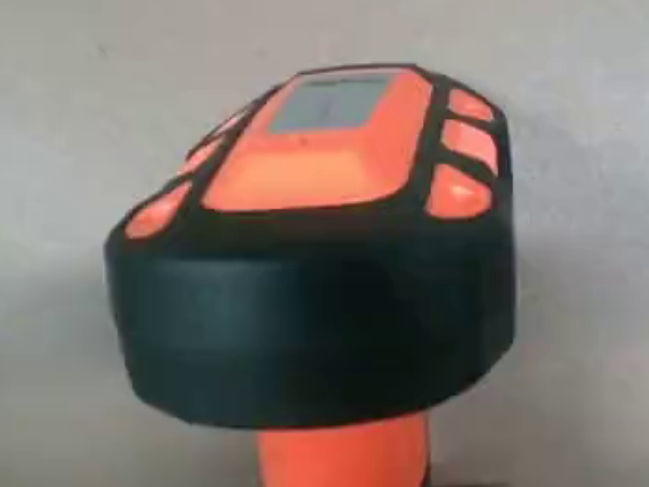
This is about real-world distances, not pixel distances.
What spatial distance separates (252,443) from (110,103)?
0.329ft

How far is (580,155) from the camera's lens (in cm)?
18.4

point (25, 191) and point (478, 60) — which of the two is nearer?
point (478, 60)

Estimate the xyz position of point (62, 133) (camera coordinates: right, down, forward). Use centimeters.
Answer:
(-7.0, -2.9, 21.2)

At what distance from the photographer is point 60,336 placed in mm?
215

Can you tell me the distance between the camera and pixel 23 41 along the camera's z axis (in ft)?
0.699

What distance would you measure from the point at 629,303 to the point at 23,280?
0.168m

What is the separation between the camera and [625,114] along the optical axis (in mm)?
182

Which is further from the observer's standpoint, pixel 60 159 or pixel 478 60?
pixel 60 159

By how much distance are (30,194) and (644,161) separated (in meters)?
0.166

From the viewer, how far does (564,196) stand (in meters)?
0.185

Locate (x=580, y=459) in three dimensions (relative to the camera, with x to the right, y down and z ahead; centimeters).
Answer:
(7.0, 6.0, 18.7)

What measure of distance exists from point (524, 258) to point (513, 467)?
58mm

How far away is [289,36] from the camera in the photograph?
0.198 m

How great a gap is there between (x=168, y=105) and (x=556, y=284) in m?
0.114

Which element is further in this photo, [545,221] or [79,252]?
[79,252]

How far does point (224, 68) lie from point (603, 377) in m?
0.131

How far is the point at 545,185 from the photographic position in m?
0.186

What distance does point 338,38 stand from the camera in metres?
0.196

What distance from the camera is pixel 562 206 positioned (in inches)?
7.31

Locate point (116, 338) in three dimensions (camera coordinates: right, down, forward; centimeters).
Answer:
(-5.7, 2.7, 21.2)
